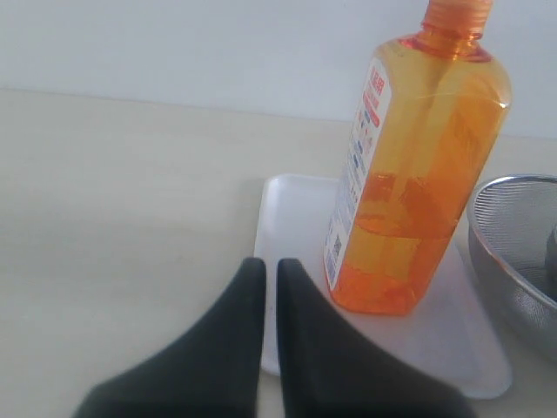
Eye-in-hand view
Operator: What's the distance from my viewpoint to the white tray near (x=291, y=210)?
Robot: Maybe 447 millimetres.
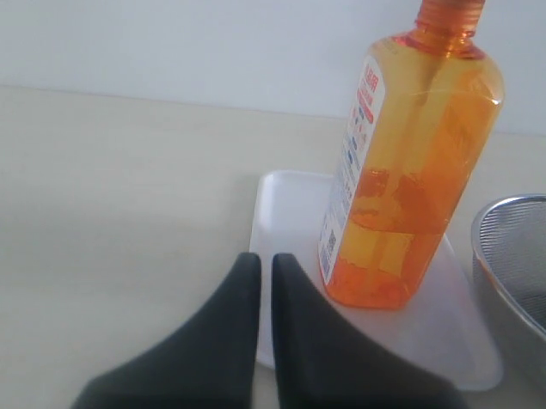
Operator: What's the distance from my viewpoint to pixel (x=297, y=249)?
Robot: Maybe 395 millimetres.
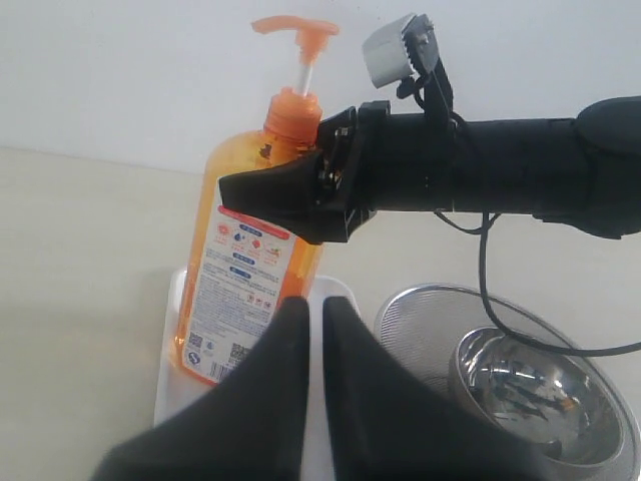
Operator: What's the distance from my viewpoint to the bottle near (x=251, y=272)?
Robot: Maybe 332 millimetres.
